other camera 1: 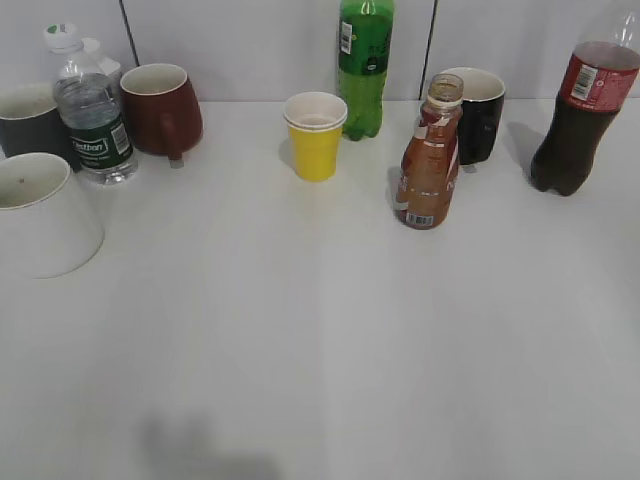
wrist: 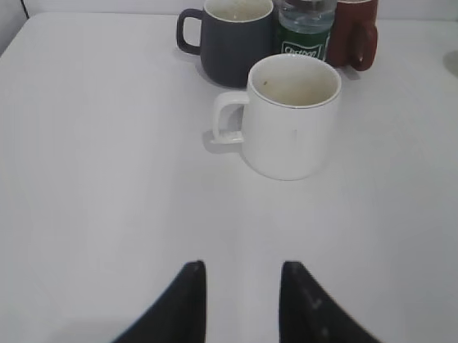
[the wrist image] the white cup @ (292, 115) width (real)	10.5 cm
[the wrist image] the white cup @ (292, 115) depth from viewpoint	33.0 cm
